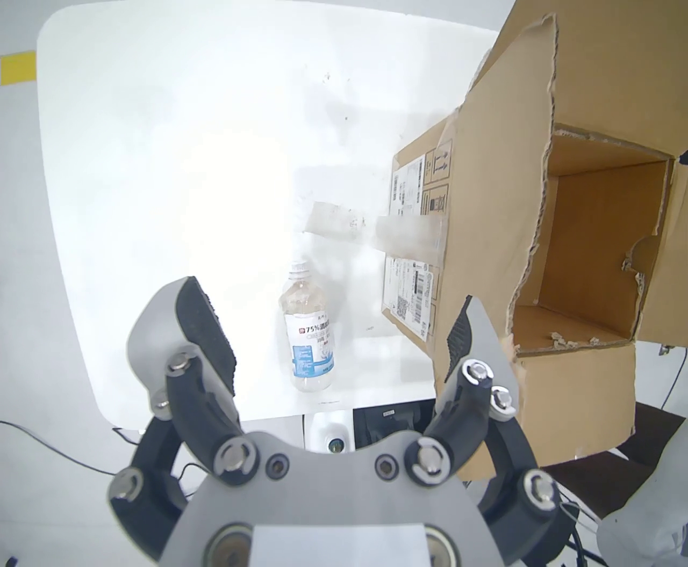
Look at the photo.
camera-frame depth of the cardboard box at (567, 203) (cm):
40
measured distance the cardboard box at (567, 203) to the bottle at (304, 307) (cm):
46
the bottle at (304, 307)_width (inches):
2
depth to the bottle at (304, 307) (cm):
33
